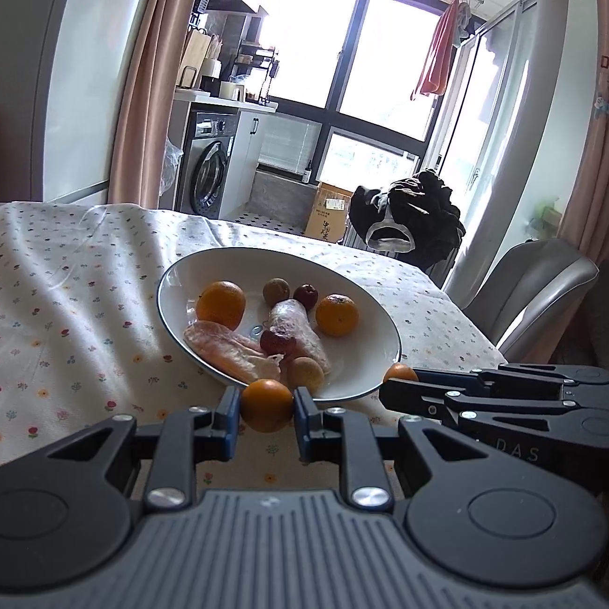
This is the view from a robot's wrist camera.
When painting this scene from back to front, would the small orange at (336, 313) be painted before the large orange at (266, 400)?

Yes.

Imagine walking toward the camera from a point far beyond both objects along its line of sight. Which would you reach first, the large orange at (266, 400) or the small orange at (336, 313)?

The small orange.

